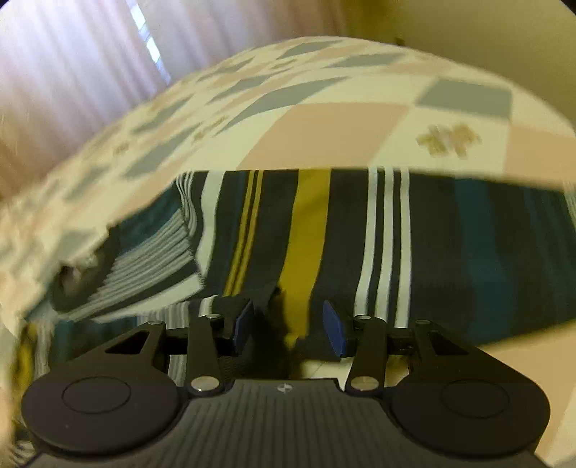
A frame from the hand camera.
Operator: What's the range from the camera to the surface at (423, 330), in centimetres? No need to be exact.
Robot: 8
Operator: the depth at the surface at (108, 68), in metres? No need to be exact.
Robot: 1.05
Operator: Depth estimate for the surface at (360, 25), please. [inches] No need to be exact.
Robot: 51
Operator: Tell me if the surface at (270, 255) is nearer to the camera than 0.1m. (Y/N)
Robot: N
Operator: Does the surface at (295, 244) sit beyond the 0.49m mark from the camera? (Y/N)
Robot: N
